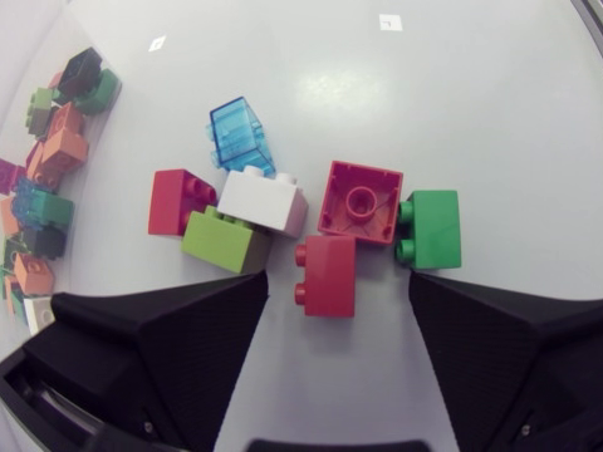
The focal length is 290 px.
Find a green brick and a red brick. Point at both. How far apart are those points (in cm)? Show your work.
Green brick: at (431, 231), depth ≈ 10.7 cm
Red brick: at (325, 273), depth ≈ 10.6 cm
Difference in the image plane ≈ 4.4 cm
Depth difference = 10.7 - 10.6 = 0.1 cm
Total distance = sqrt(difference in the image plane^2 + depth difference^2) = sqrt(4.4^2 + 0.1^2) = 4.4 cm
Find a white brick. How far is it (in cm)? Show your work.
Location: (261, 199)
Edges: (257, 224), (273, 178)
Size in the image = sqrt((273 - 257)^2 + (224 - 178)^2) = 49 px
Real size ≈ 2.0 cm
Depth = focal length * real size / size in the image = 290 * 2.0 / 49 = 11.8 cm
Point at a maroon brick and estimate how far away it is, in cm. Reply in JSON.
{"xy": [359, 200], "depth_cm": 12.6}
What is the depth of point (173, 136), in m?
0.16
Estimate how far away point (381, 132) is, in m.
0.15
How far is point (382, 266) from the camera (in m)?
0.14
